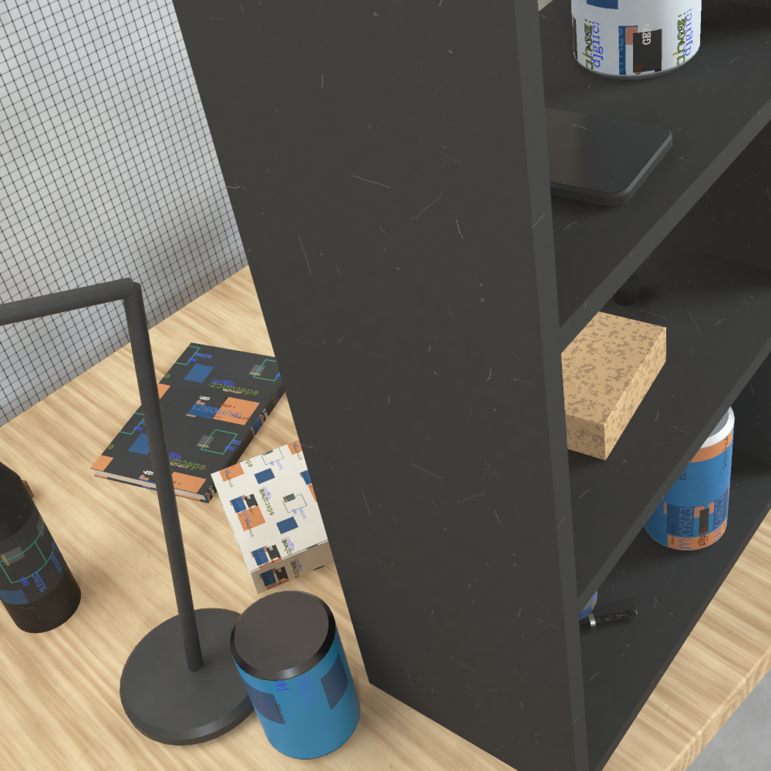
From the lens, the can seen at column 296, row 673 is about 744 millimeters away.
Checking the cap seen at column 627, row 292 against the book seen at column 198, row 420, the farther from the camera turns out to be the book.
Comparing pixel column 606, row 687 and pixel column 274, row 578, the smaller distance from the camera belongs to pixel column 606, row 687.
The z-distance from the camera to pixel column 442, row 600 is 696 millimeters.
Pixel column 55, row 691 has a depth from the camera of 895 millimeters.
